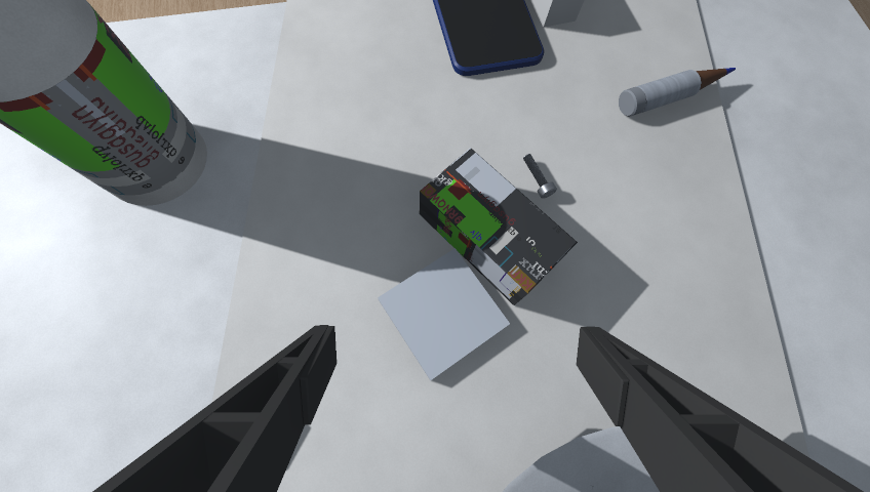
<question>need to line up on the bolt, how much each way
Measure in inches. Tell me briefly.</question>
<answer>Go 2.4 in right and 2.0 in up.</answer>
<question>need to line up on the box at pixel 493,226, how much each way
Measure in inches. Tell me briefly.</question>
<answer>Go 0.9 in right and 1.2 in up.</answer>
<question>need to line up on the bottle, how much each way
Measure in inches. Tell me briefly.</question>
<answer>Go 6.4 in left and 3.6 in up.</answer>
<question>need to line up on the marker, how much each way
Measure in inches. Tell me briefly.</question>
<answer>Go 5.9 in right and 4.3 in up.</answer>
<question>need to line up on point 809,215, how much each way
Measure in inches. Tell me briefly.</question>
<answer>Go 9.6 in right and 1.1 in up.</answer>
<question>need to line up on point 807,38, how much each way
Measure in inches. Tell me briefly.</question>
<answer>Go 11.4 in right and 6.1 in up.</answer>
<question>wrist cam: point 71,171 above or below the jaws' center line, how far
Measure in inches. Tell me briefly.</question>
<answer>A correction of 2.2 in up.</answer>
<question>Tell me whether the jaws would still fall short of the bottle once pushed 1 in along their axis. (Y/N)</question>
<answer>Y</answer>
